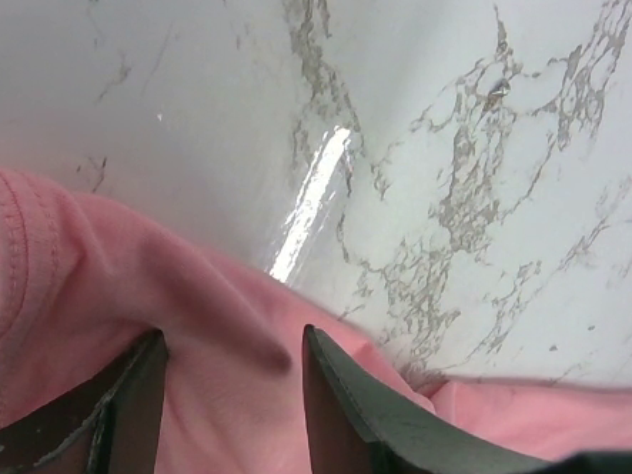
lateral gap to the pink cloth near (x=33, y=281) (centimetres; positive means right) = -3.9
